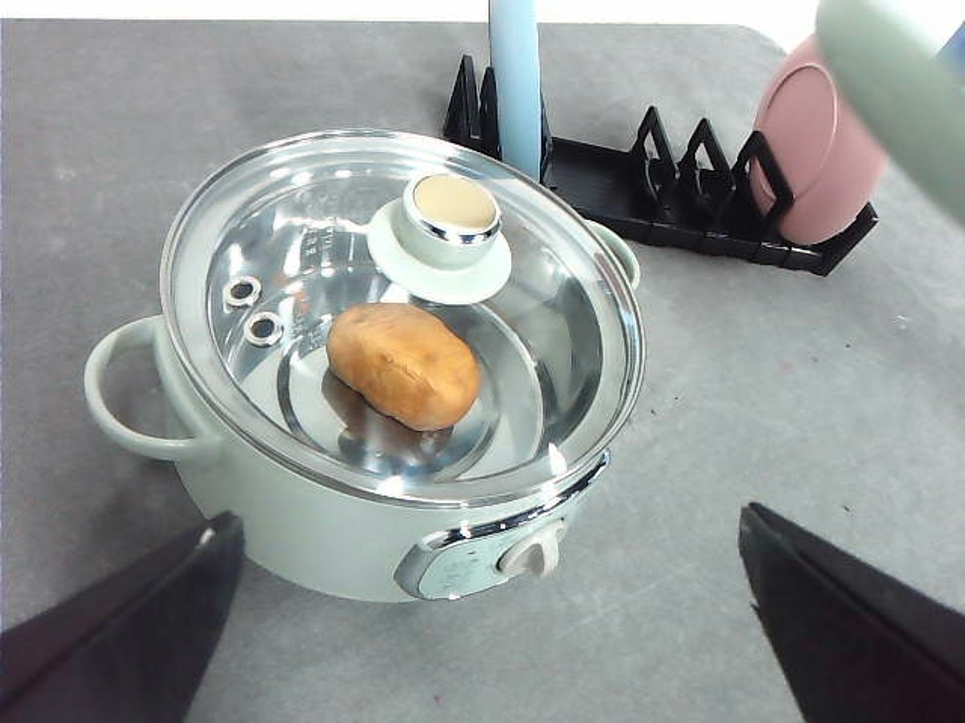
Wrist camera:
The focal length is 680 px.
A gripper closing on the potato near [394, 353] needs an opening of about 6.2 cm.
